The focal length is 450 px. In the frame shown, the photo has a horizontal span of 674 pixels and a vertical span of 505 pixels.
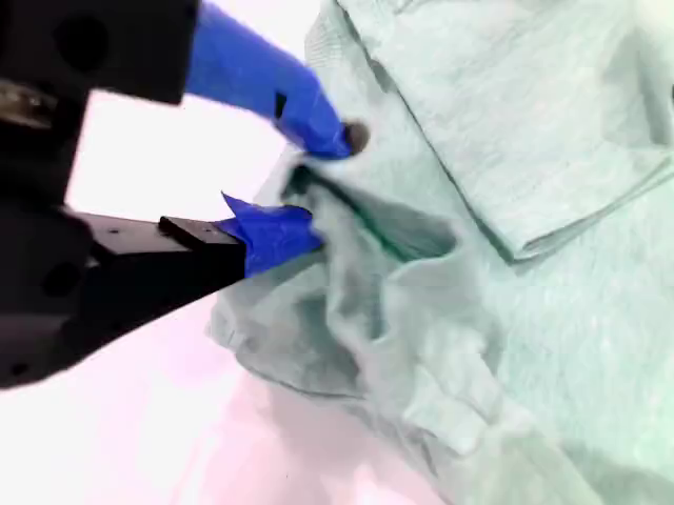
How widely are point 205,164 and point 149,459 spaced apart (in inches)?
5.44

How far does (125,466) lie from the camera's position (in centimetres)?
20.0

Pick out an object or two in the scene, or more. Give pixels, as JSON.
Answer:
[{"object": "tshirt", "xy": [506, 137]}]

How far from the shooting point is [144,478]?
0.19 meters

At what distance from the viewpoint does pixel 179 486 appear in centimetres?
17.8

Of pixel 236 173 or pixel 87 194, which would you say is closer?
pixel 236 173

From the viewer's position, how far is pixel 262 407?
157mm

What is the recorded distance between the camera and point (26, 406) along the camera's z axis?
26.1 cm

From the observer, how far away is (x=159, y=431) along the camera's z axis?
19.1cm

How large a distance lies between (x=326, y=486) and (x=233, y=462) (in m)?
0.04

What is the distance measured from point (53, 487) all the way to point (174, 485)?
0.10m

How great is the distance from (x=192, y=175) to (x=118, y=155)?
7.0 cm

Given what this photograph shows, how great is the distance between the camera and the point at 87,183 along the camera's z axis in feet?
0.85

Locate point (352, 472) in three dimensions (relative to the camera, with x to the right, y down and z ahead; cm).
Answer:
(-0.2, 7.3, 13.3)

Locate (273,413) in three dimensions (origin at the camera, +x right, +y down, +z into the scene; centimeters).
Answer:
(-2.9, 6.3, 15.4)

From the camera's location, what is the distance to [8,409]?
27.2 cm
